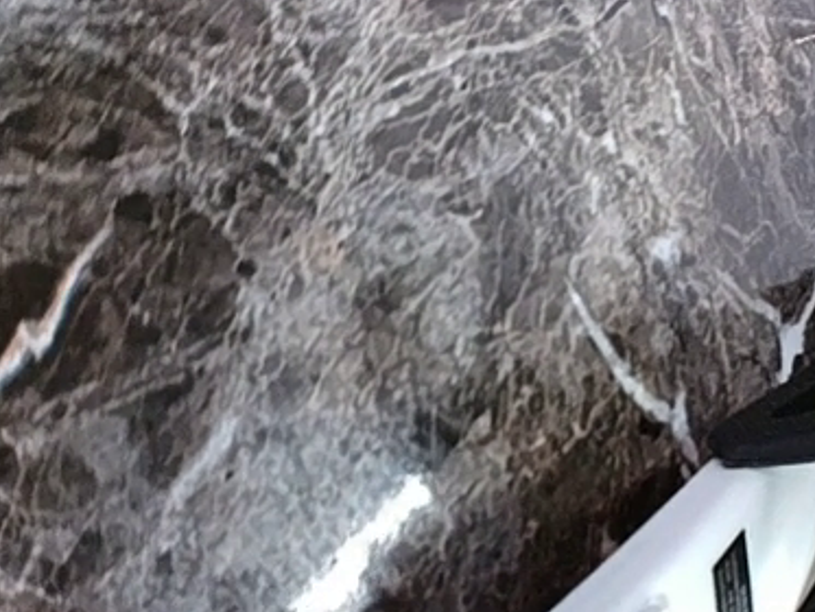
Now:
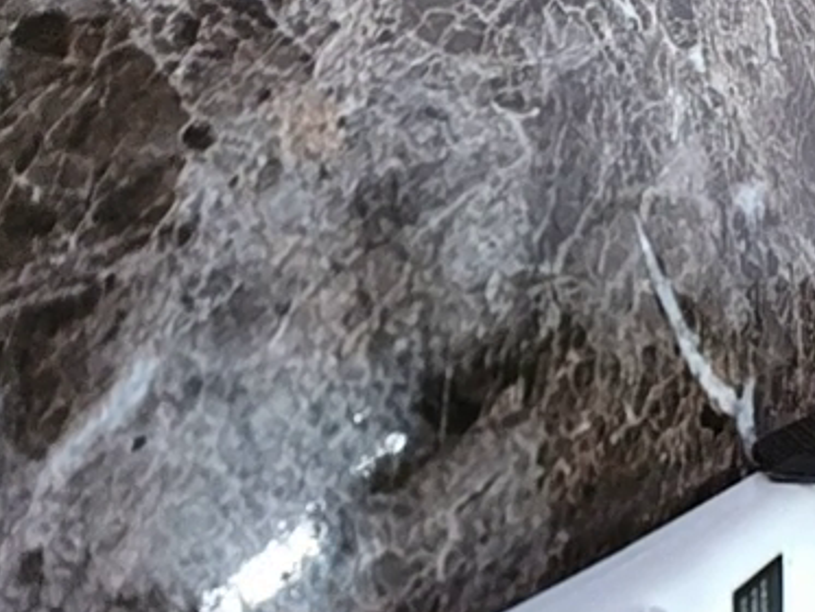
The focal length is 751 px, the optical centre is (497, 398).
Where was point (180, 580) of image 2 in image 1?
[262, 566]
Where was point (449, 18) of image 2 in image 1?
[407, 154]
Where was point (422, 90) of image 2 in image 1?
[394, 212]
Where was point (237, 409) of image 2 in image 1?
[291, 448]
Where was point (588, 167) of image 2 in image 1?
[524, 247]
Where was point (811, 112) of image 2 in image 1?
[720, 163]
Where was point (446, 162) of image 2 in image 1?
[417, 262]
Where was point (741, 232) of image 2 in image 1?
[660, 276]
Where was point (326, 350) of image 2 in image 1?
[347, 403]
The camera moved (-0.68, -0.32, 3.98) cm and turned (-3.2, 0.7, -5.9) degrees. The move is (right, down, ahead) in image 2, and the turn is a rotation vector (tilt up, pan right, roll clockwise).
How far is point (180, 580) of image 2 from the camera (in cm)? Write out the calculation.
In image 1: (262, 566)
Lens distortion: too large to triangulate
Depth by eye ≈ 7.4 cm
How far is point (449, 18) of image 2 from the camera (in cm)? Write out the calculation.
In image 1: (407, 154)
Lens distortion: too large to triangulate
Depth by eye ≈ 9.4 cm
